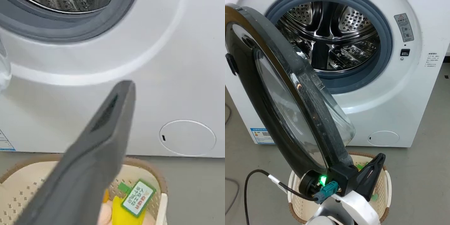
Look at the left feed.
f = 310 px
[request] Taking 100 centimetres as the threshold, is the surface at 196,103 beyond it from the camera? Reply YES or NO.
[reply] NO
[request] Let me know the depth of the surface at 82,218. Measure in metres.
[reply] 0.076 metres
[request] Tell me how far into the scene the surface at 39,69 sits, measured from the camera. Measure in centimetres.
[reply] 62.3 centimetres
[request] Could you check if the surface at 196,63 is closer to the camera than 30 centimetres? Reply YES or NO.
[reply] NO
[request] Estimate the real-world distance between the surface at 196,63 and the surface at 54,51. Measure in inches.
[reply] 10.0 inches
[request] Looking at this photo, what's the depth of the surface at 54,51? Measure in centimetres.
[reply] 58.3 centimetres
